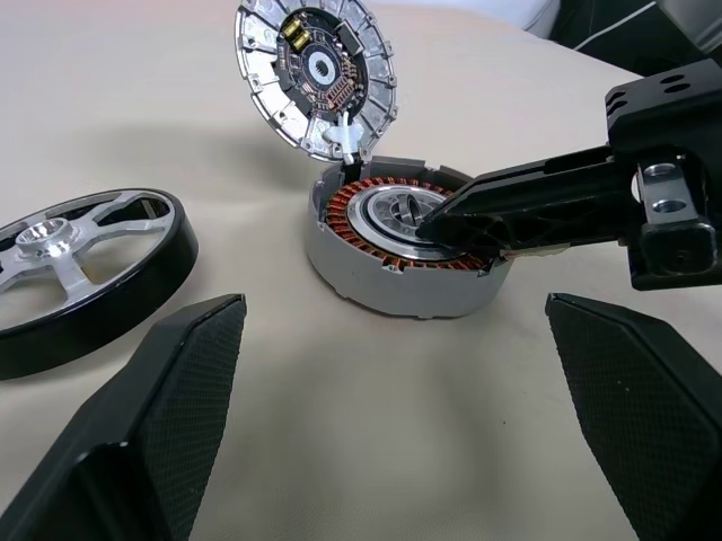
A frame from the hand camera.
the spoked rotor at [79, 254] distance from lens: 13.9 cm
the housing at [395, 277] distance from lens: 16.1 cm
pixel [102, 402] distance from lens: 6.0 cm
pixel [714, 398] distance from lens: 6.0 cm
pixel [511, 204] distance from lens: 14.7 cm
